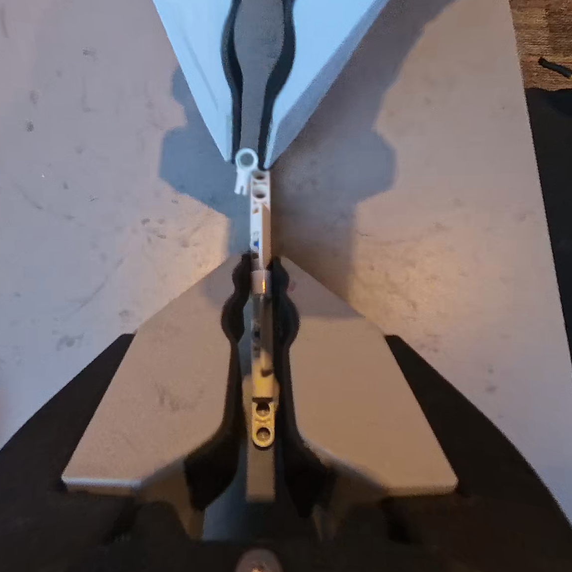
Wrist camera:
* **lens-to-pale grey bench seen at x=3, y=140 distance:** 160 mm
* **distance the pale grey bench seen at x=3, y=140 to the point at x=114, y=225:** 62 mm
* **front-most of the point at x=192, y=376, the point at x=25, y=515:** The point at x=25, y=515
* **the point at x=556, y=413 depth from viewpoint:** 149 mm
* **direct distance the point at x=276, y=320–the point at x=556, y=413:** 106 mm
* **closest between the point at x=81, y=311 and the point at x=146, y=503:** The point at x=146, y=503
